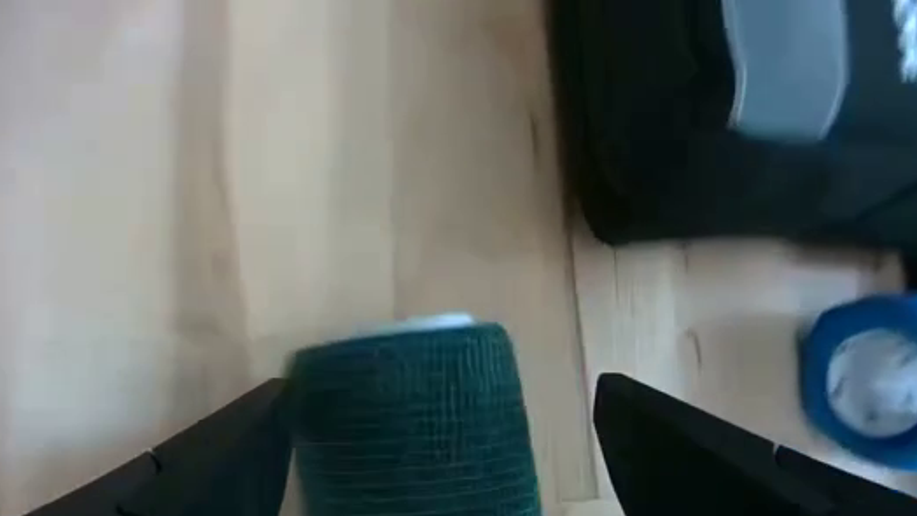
With two side-by-side cameras at this spot, which would have the smaller pixel offset between views: the blue roll near (875, 380) or the dark green bandage roll near (417, 445)? -> the blue roll
If this scene were split into depth-ordered layers for compositing, would the layer for the blue roll near (875, 380) sit below the layer for the dark green bandage roll near (417, 445)? -> yes
To correct an aim that landed on the blue roll near (875, 380) when the dark green bandage roll near (417, 445) was the target, which way in the image should it move, left or right? -> left
Seen from the reverse side of a transparent slide of this photo, which side of the dark green bandage roll near (417, 445) is the blue roll near (875, 380) on: left or right? -> left
